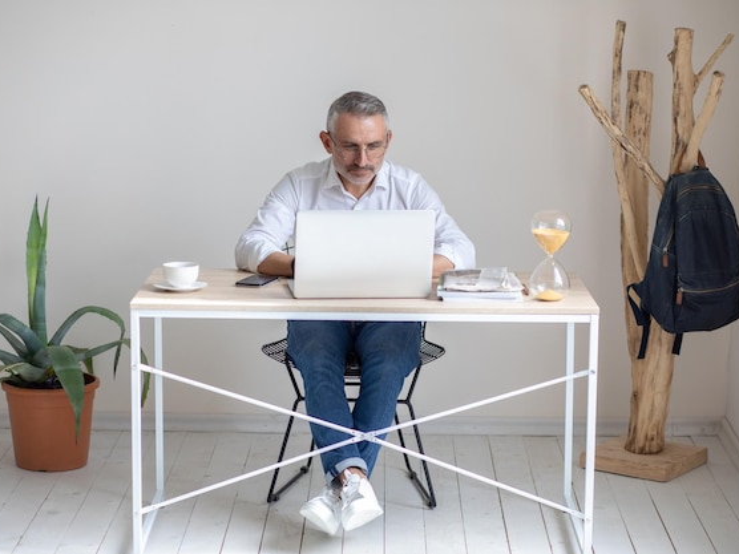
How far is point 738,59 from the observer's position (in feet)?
14.3

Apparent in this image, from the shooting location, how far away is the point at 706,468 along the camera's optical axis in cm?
425

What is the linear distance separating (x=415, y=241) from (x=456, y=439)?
1.52 metres

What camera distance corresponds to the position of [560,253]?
4525 millimetres

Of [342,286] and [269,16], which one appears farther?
[269,16]

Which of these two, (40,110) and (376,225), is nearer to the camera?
(376,225)

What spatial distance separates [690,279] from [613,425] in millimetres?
948

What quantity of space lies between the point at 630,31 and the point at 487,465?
159 centimetres

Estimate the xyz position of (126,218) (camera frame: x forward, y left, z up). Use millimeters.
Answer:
(4524, 879, 212)

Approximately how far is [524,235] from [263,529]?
1503mm

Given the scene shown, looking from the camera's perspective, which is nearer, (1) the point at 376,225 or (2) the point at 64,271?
(1) the point at 376,225

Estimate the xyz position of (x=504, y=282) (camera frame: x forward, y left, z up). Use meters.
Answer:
(3.28, -0.35, -0.01)

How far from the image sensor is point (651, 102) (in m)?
4.17

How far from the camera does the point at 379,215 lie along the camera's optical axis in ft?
10.5

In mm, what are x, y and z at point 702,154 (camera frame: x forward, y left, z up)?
(4300, -1141, 419)

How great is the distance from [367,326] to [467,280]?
0.48 meters

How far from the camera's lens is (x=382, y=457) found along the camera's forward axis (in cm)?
430

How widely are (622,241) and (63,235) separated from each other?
1989 mm

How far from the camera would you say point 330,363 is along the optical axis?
11.6 ft

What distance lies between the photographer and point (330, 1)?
4.38 m

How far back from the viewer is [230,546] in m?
3.52
